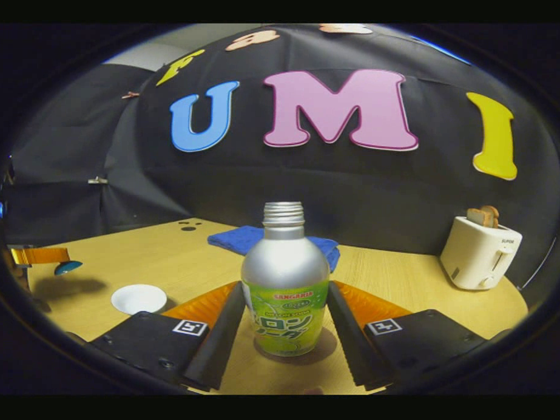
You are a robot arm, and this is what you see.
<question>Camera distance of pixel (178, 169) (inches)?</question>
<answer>29.0</answer>
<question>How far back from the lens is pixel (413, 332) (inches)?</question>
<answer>2.2</answer>
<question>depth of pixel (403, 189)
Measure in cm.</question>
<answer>46.0</answer>
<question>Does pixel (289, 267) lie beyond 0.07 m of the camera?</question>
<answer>Yes.</answer>
